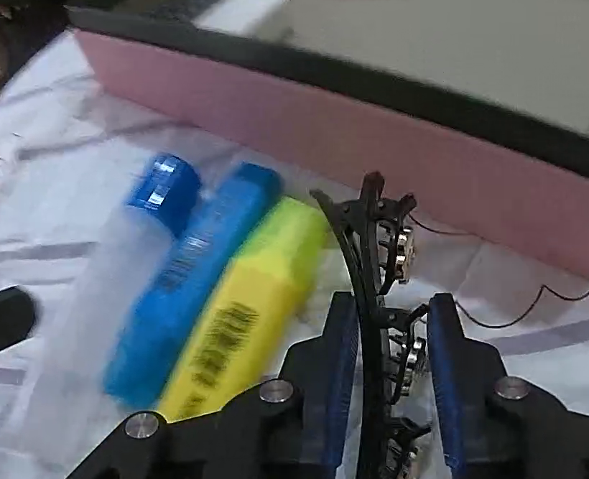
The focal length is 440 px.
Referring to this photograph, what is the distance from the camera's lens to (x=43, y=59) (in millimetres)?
287

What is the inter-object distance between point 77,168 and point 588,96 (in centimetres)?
25.7

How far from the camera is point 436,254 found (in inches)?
5.79

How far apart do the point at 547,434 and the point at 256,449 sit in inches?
1.93

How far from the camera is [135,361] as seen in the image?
13.8 centimetres

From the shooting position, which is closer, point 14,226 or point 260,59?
point 260,59

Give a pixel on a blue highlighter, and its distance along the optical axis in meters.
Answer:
[197,280], 0.149 meters

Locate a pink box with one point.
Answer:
(369,129)

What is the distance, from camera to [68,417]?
0.465 feet

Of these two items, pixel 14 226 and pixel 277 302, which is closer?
pixel 277 302

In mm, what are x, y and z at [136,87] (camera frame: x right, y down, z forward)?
(-86, -76, 213)

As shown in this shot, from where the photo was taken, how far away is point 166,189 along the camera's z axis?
0.165 metres

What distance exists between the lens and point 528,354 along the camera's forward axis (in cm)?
12.1

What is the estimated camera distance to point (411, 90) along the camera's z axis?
4.51 inches

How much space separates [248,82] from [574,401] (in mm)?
154

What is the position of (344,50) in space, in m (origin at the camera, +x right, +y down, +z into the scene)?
(0.023, -0.096, 0.211)

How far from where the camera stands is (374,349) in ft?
0.351

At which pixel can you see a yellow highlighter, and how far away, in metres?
(247, 316), 0.137 metres

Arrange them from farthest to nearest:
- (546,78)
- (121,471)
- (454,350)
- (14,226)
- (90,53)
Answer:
(90,53) → (14,226) → (546,78) → (454,350) → (121,471)

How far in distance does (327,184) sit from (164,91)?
3.70 inches

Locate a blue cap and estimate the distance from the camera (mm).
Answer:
(165, 189), 165 mm
